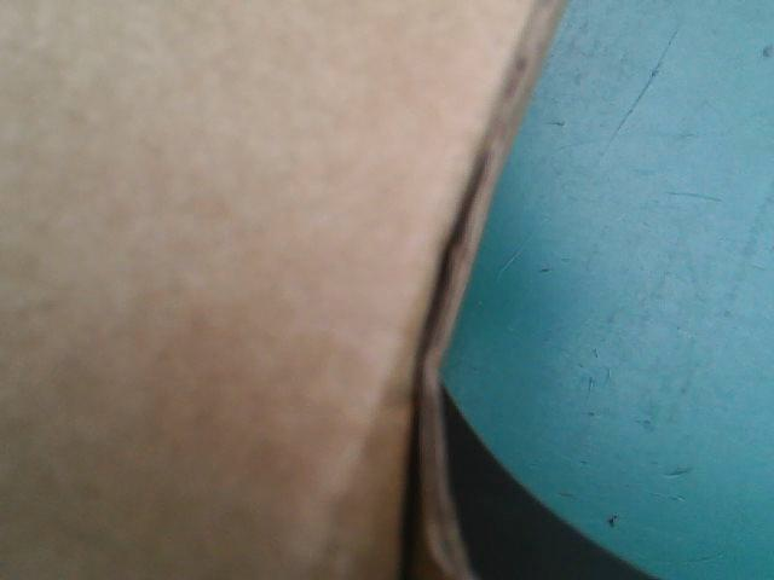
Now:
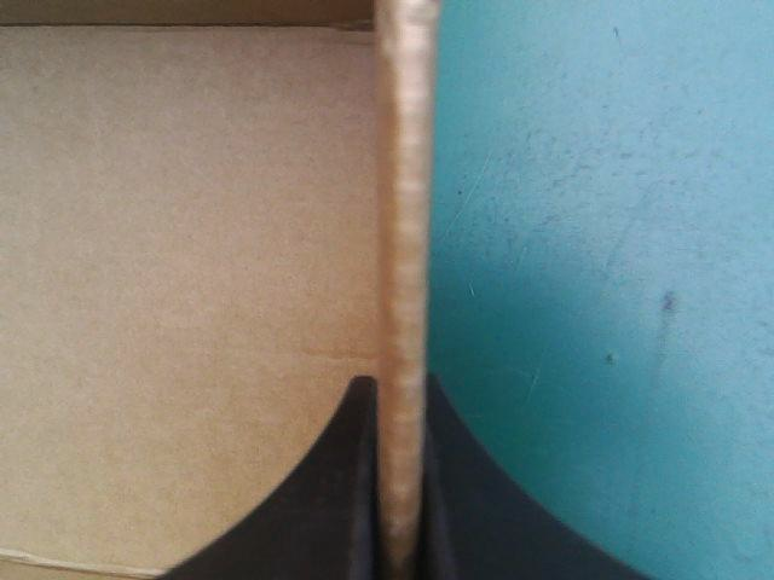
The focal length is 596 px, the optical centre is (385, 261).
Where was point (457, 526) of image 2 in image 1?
on the gripper
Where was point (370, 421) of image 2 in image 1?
on the gripper
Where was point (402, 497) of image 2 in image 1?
moved
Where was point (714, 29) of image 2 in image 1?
out of view
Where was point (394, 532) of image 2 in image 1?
moved
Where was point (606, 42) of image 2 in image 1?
out of view
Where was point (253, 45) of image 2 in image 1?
out of view
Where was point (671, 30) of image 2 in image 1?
out of view
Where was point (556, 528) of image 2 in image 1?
on the gripper
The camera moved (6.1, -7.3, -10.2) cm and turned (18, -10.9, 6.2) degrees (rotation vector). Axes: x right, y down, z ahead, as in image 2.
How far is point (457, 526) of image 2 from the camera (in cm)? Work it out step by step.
In image 1: it moves with the camera, so can't triangulate
Depth: about 7.0 cm
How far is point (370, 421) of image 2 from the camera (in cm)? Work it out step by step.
In image 1: it moves with the camera, so can't triangulate
Depth: about 9.8 cm
